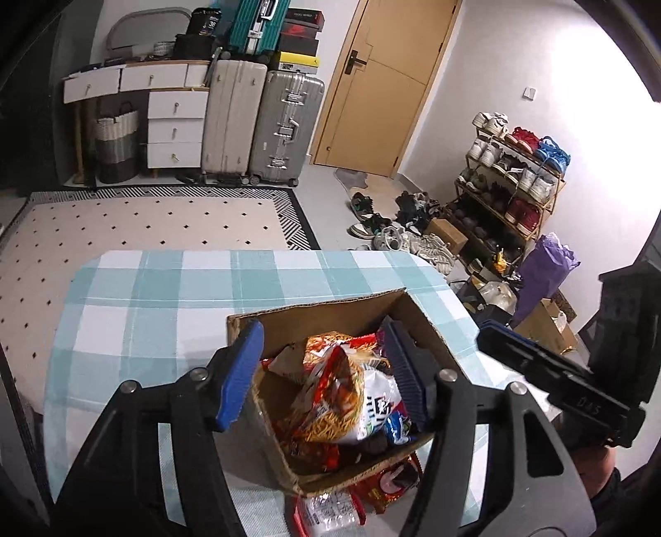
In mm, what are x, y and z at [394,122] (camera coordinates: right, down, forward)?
(805, -1607, 2552)

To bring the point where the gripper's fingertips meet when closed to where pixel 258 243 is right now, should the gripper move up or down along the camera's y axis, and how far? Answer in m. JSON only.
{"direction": "up", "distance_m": 0.135}

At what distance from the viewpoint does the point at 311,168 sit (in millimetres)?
2587

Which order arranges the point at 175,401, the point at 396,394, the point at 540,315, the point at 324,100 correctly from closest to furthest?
1. the point at 175,401
2. the point at 396,394
3. the point at 540,315
4. the point at 324,100

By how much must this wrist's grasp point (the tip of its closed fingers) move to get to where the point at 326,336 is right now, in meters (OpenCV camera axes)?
(0.002, 0.051, 0.151)

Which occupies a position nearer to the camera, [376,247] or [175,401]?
[175,401]

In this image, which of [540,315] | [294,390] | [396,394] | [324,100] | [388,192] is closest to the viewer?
[396,394]

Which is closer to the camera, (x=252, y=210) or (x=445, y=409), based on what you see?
(x=445, y=409)

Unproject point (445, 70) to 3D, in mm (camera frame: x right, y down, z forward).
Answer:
(1445, -2296, 2161)

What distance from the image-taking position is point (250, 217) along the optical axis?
1.618m

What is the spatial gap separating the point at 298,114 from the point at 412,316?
1716mm

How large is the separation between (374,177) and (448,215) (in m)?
1.198

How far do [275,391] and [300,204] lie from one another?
68.63 inches

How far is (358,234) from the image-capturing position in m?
1.787

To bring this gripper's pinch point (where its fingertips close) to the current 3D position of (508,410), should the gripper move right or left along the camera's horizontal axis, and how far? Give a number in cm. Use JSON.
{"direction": "right", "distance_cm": 6.1}

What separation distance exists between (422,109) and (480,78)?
2.900 feet

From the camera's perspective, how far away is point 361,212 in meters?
2.004

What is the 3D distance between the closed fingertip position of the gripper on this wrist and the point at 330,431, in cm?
10.4

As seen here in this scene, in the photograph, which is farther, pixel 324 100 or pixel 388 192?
pixel 388 192

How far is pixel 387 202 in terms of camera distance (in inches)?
97.20

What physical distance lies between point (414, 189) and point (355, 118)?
1.122 meters

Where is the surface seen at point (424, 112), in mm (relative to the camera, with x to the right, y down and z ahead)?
(1208, -1812, 2554)

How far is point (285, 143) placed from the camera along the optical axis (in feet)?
5.685

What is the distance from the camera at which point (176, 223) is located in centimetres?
135.7

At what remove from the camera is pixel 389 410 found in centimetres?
19.5

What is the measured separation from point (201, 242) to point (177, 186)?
67.7 cm

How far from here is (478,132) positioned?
5.377 feet
